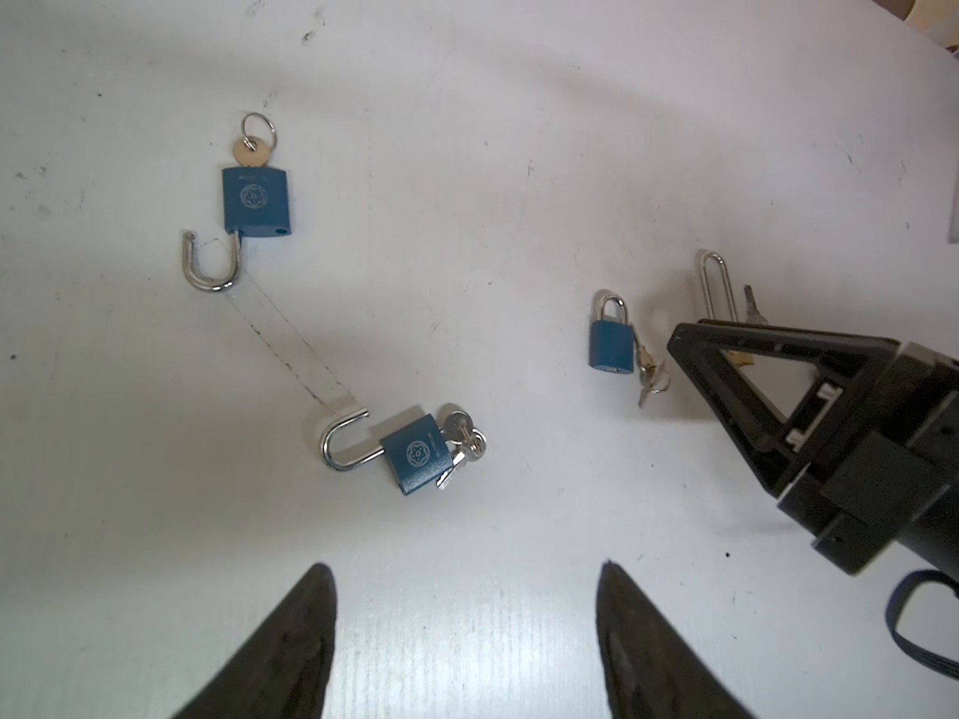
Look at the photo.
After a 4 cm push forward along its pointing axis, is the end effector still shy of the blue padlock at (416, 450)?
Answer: Yes
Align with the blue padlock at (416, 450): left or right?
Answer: It's left for the blue padlock at (416, 450).
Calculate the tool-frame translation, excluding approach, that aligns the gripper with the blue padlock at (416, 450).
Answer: You'd move 2.0 cm left and 2.0 cm down.
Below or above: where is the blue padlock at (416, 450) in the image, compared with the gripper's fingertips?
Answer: In the image, the blue padlock at (416, 450) is above the gripper's fingertips.
